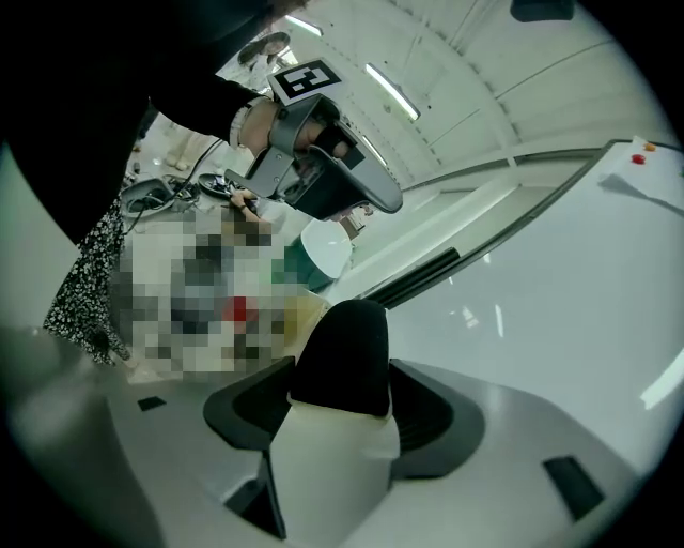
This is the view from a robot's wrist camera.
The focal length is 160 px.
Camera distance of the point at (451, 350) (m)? Estimated at 0.525 metres.
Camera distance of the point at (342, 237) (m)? Estimated at 2.119 metres.
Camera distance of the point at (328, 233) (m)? Estimated at 1.901 metres.
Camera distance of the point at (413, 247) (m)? Estimated at 1.446 metres.
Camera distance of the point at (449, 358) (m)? Estimated at 0.510 metres.
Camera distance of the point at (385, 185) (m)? Estimated at 0.145 metres.
